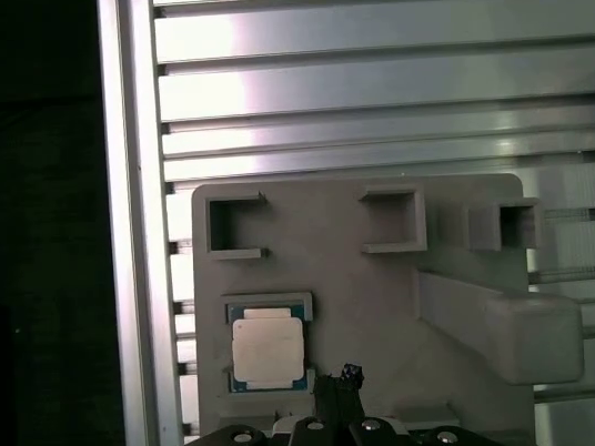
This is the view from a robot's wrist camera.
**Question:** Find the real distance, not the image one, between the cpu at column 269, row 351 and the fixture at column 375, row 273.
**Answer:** 0.083 meters

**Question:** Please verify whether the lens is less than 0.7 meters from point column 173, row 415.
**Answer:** yes

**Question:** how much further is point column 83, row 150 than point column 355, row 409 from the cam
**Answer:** 0.994 meters

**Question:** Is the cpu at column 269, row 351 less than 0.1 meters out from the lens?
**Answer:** no

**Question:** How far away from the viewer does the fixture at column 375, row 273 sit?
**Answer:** 0.285 meters

